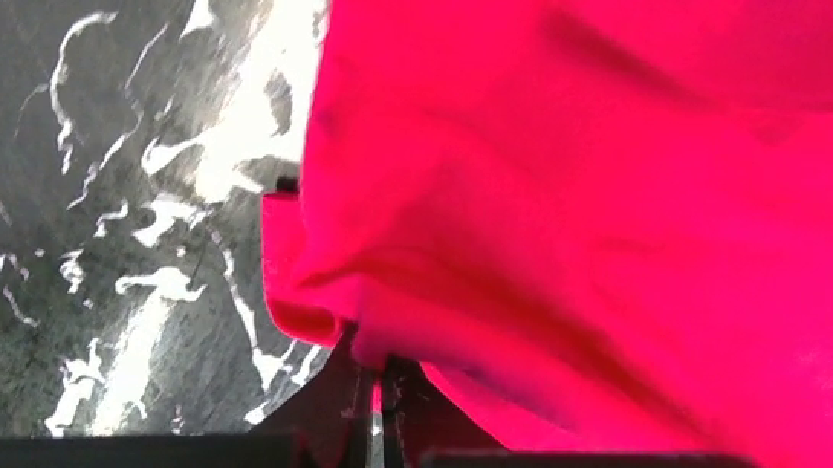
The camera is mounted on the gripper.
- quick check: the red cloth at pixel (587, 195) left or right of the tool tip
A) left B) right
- B)
